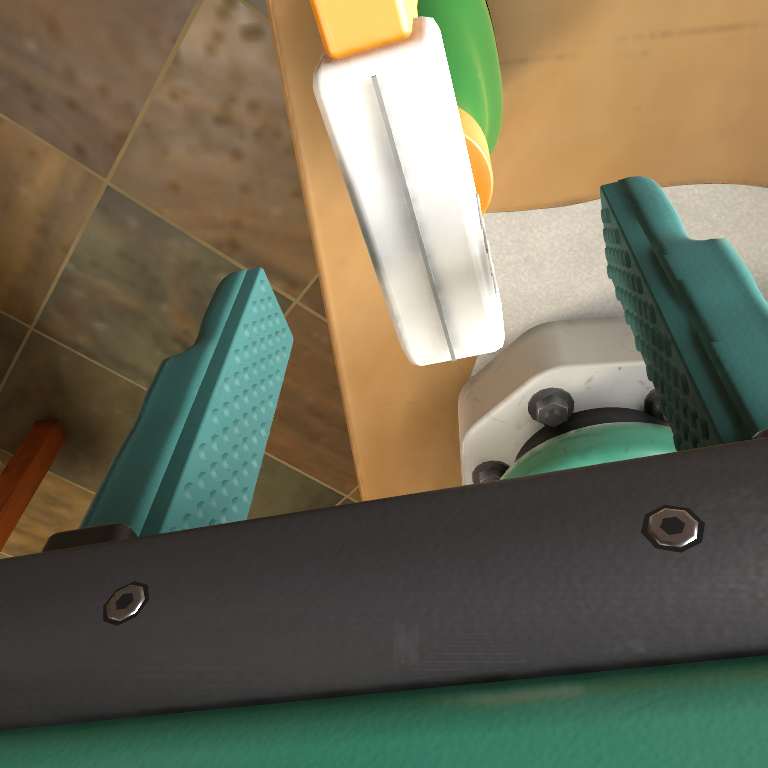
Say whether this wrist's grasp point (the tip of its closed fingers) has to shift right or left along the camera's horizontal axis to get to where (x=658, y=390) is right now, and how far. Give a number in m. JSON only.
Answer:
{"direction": "right", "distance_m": 0.034}

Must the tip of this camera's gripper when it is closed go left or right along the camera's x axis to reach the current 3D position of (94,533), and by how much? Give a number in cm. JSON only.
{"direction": "left", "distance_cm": 4.8}

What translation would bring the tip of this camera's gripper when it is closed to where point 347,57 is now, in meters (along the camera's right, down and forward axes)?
(-0.017, -0.034, -0.024)

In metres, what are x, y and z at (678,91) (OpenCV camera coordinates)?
(0.140, -0.139, 0.336)

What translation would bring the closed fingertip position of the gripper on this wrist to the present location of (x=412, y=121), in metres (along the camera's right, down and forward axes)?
(-0.005, -0.023, -0.021)

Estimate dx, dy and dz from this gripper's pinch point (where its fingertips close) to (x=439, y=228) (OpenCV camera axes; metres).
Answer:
(0.001, -0.007, -0.007)

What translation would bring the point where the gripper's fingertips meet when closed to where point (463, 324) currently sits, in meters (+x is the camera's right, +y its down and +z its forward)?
(0.007, 0.011, 0.009)

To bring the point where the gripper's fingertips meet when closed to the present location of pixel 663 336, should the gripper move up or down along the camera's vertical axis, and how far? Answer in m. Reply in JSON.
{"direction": "down", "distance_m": 0.018}

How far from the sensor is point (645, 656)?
1.99 inches

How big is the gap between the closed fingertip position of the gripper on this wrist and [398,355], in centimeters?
29.0

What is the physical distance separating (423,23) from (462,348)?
0.069 metres

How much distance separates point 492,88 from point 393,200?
0.132 meters

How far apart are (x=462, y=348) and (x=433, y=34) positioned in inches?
2.66

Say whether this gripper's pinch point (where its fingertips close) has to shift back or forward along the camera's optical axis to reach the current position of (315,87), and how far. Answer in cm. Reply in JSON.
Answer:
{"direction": "back", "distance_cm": 2.3}

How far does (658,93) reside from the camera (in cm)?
33.7

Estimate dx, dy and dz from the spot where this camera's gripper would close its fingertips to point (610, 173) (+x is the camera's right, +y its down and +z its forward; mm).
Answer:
(106, -83, 212)

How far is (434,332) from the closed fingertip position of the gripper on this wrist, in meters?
0.017

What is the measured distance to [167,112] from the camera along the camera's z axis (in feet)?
4.098

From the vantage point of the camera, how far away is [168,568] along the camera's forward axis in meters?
0.070

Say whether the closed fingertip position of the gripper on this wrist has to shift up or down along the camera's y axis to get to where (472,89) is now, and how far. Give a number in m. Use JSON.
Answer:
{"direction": "up", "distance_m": 0.065}
